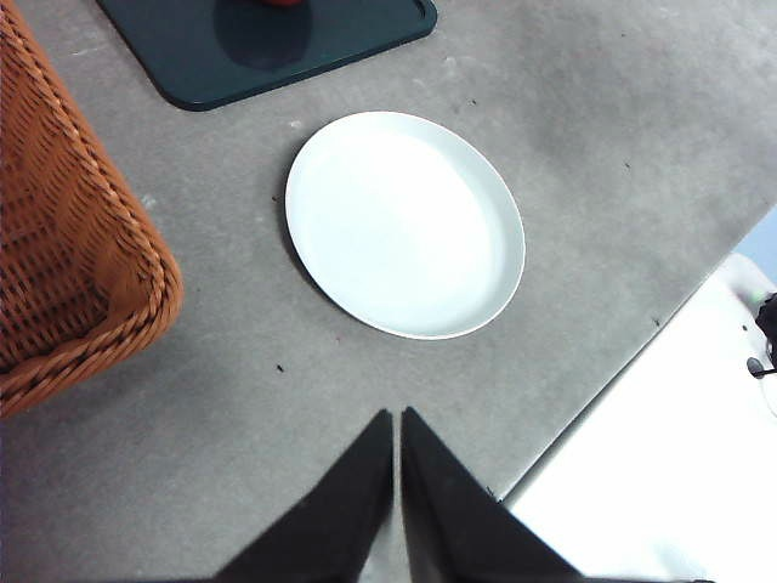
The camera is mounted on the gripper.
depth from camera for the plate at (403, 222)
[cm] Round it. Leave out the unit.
42
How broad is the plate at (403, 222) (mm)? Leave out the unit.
189
